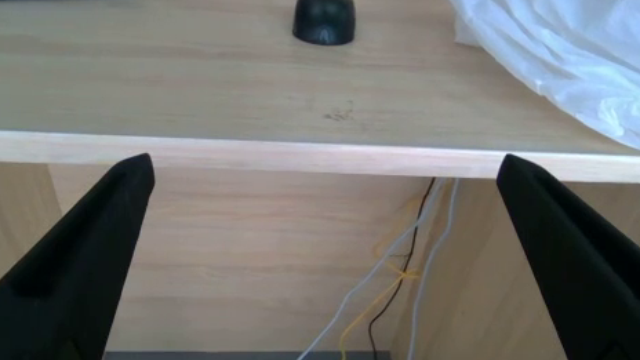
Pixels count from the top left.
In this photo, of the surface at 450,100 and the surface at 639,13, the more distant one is the surface at 450,100.
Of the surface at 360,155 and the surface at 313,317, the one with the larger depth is the surface at 313,317.
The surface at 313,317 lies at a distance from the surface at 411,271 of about 260 mm.
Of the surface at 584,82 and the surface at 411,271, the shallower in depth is the surface at 584,82.
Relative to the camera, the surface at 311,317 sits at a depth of 1014 mm.
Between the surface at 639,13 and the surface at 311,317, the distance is 897 mm.
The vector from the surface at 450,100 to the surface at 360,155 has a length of 89 mm.
